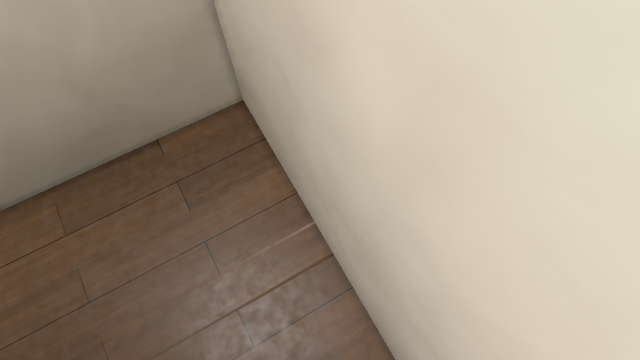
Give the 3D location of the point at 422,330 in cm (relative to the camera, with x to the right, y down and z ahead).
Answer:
(21.4, 31.5, 78.5)

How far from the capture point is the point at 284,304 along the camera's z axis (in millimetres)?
1346

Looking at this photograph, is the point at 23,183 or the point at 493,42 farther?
the point at 23,183

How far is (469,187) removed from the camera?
0.369 meters

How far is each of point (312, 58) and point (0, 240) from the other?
4.917 ft

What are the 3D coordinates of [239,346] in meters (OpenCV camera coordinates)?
(-0.277, 0.573, 1.293)

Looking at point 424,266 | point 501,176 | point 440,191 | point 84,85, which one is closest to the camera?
point 501,176

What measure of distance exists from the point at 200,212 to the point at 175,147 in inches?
12.29

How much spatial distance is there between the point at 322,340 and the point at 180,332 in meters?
0.495

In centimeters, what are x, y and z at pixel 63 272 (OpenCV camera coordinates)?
(-93.7, 33.8, 137.2)

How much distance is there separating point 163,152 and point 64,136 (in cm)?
34.9

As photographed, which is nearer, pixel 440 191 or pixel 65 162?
pixel 440 191

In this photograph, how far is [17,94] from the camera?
1.081 meters

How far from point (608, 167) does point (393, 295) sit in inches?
27.57

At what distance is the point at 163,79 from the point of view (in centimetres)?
131.9

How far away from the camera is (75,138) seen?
133.8 cm

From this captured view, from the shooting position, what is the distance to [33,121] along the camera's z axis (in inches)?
46.71

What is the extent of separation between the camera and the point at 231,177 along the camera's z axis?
152.1cm

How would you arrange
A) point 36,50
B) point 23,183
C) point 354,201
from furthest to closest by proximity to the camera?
point 23,183 → point 36,50 → point 354,201

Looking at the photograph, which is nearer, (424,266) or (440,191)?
(440,191)

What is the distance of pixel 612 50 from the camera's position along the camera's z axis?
19.1 cm

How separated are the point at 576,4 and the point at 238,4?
82.2cm

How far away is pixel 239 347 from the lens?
1.291 metres
